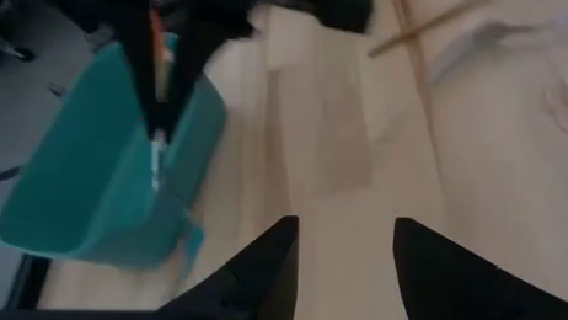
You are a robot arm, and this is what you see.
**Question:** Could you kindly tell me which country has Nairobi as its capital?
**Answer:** Kenya

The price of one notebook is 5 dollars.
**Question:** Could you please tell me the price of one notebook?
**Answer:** One notebook costs 5 dollars.

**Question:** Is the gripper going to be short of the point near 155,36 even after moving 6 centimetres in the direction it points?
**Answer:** yep

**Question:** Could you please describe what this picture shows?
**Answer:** A blurry view from a gripper shows its dark fingers over a light wooden surface, with a teal container on the left and some thin objects near the top right.

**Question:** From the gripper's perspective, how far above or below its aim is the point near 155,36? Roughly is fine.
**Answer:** up 5 centimetres

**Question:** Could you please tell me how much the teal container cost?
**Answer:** I'm afraid the photo can't show what the container cost.

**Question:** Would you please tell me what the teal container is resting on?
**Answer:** A light wooden surface

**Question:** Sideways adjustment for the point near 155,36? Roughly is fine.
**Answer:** left 8 centimetres

